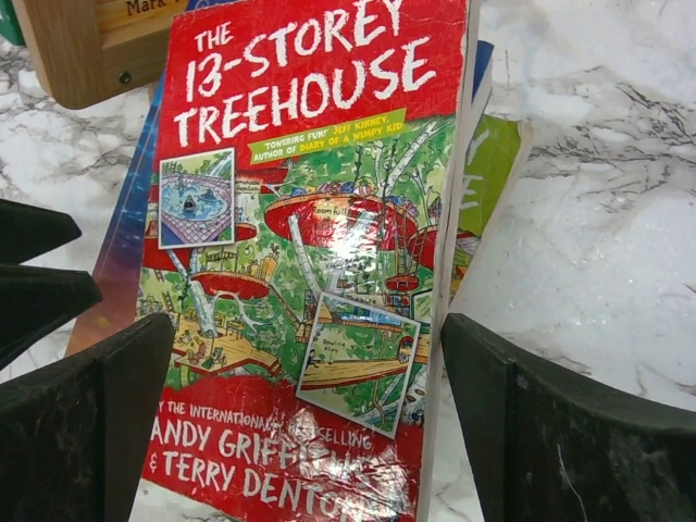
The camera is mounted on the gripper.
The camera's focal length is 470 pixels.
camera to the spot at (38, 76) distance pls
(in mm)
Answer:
That's 215 mm.
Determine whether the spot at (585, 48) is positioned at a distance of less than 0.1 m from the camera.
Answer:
nope
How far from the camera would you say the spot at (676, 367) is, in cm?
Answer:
The spot at (676, 367) sits about 24.6 cm away.
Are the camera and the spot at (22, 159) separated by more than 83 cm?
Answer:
nope
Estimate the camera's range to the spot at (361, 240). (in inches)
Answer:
Around 6.2 in.
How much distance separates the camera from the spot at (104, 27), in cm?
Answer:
22.2 cm.
